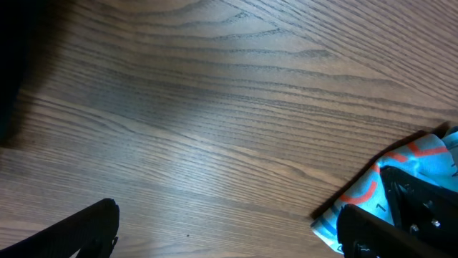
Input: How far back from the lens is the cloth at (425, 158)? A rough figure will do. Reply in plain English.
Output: Roughly 0.26 m.
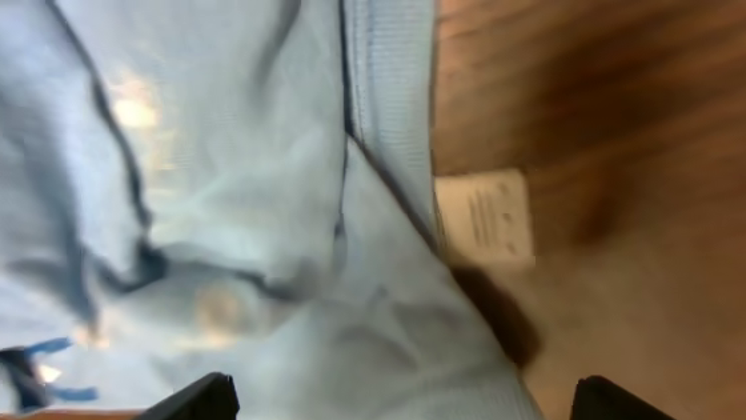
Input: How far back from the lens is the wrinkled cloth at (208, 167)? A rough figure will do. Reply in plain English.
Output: Roughly 0.11 m.
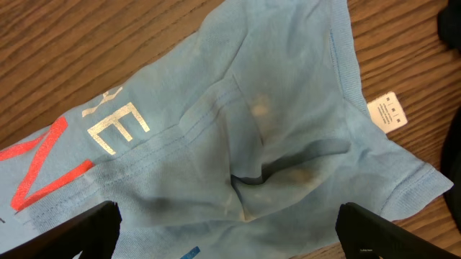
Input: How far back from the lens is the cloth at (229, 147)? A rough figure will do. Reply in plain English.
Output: Roughly 0.16 m.
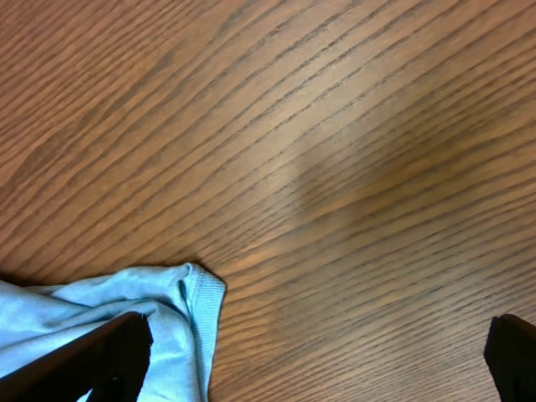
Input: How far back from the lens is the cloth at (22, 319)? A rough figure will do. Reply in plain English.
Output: Roughly 0.22 m.
